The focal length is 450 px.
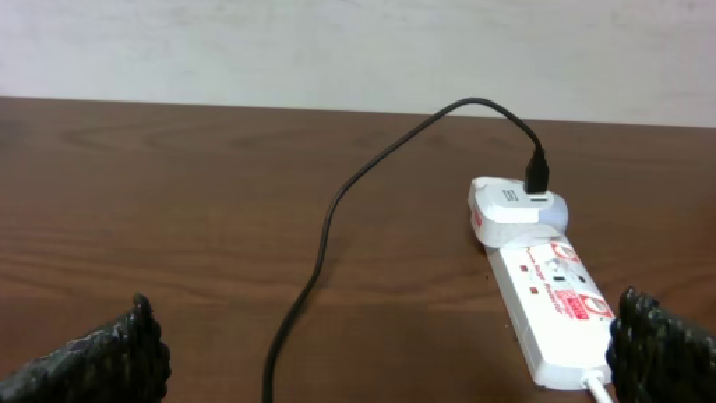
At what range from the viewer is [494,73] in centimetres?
57.9

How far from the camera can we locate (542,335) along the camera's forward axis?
269 mm

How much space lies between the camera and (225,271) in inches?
13.66

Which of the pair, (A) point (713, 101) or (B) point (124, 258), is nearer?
(B) point (124, 258)

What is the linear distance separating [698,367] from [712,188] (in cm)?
50.8

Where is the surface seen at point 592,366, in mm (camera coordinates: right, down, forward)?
(135, 94, 256)

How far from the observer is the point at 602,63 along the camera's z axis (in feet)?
1.86

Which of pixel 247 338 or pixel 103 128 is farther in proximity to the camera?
pixel 103 128

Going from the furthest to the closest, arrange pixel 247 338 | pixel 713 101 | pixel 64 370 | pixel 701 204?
pixel 713 101 > pixel 701 204 > pixel 247 338 > pixel 64 370

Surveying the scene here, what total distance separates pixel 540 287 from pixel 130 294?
0.28 meters

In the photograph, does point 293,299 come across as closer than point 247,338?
No

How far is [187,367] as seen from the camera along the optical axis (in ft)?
0.91

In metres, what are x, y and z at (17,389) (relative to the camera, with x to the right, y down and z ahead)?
(-0.050, 0.027, 0.069)

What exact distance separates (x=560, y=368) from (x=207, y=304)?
23.0 cm

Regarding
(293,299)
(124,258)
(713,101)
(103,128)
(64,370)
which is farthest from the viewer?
(713,101)

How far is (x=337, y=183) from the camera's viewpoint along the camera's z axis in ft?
1.50

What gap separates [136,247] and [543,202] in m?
0.32

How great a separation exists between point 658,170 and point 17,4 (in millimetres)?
769

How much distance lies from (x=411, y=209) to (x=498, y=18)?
291 mm

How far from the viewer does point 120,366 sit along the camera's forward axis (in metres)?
0.09

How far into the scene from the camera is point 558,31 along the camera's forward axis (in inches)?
21.55

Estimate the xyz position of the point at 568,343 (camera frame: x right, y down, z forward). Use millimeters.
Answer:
(125, 84, 264)

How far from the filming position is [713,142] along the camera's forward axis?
1.825 feet
